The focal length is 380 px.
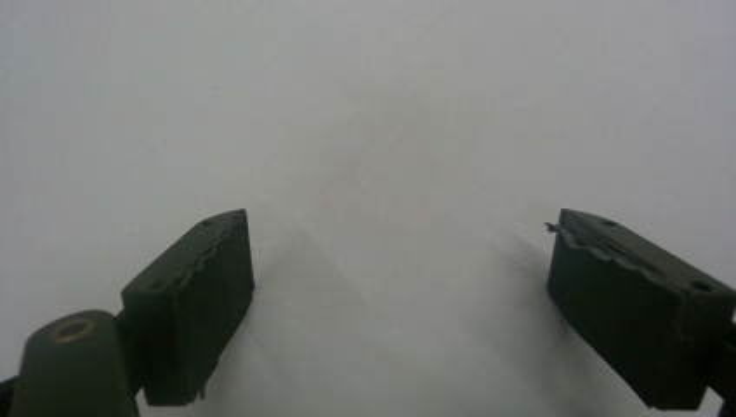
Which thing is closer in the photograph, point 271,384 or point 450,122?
point 271,384

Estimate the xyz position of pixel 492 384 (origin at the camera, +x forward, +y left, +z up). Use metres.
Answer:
(0.092, -0.031, -0.043)

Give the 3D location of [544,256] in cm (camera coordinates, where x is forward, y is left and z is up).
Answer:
(10.7, -5.0, -1.4)

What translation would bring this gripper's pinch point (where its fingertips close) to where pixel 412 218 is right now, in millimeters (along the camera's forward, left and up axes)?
(0, -5, 4)

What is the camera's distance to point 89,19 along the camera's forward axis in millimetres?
158

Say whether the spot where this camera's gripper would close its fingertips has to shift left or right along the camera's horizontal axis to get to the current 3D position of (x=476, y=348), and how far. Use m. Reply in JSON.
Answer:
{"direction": "right", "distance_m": 0.019}

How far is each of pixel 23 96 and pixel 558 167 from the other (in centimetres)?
18.9

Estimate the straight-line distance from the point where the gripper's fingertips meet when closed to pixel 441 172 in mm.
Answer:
24

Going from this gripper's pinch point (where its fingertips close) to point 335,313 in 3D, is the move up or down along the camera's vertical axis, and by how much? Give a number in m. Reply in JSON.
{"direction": "down", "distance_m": 0.021}

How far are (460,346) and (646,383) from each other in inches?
1.59

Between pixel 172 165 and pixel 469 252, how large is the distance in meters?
0.10

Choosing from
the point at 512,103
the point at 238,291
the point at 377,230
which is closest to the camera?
the point at 238,291

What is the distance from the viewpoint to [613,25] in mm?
154

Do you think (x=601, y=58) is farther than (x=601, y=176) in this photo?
Yes

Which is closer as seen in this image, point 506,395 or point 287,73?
point 506,395

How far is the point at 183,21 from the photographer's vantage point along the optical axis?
0.515ft

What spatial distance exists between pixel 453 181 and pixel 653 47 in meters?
0.10

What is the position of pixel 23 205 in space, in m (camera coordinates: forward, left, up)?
(0.115, 0.105, 0.001)

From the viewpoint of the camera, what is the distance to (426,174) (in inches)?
4.71

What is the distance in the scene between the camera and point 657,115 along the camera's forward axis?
0.13 meters

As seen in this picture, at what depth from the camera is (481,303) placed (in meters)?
0.10

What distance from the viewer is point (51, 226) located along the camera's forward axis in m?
0.11

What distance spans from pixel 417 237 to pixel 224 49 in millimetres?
107

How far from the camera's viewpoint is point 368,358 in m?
0.09

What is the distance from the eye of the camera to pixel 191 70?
143 mm

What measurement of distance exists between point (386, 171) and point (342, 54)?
5.7 centimetres

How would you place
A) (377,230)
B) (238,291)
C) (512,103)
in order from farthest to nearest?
(512,103), (377,230), (238,291)
